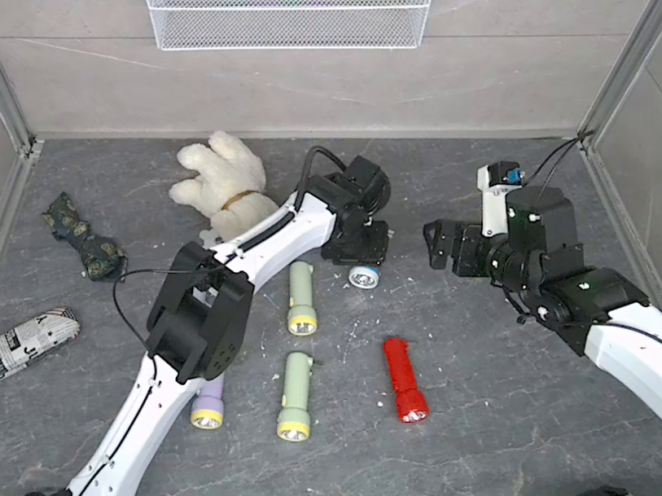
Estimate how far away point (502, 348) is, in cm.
94.0
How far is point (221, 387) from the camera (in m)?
0.88
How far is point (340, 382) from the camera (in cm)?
90.6
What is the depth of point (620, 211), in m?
1.17
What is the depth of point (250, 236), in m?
0.67
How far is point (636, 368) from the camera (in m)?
0.52
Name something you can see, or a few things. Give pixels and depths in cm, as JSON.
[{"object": "red flashlight", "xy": [411, 401], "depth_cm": 85.0}]
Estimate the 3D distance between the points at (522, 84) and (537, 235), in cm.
64.9
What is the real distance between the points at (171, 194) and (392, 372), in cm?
49.6
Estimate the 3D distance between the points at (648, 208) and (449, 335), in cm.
48.1
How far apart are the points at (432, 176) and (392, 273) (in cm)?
24.4
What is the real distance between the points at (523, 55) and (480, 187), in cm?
48.2
